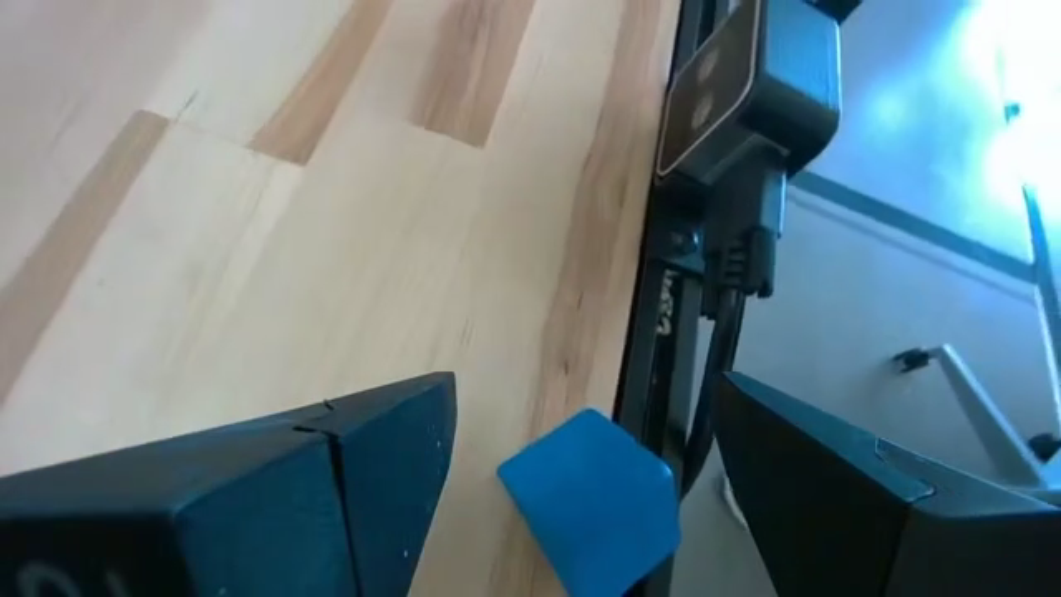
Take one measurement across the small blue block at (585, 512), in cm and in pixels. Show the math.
Real size ~ 3.4 cm
Edge pixels: (538, 541), (666, 465)
Apparent size = sqrt((666 - 538)**2 + (541 - 465)**2) = 149 px
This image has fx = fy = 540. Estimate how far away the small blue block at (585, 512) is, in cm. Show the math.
Distance = focal length * real size / apparent size = 540 * 3.4 / 149 = 12.3 cm
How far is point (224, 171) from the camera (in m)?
0.143
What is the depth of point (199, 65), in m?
0.152
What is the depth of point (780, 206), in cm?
13.3
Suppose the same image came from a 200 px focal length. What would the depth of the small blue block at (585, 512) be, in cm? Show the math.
Distance = focal length * real size / apparent size = 200 * 3.4 / 149 = 4.6 cm
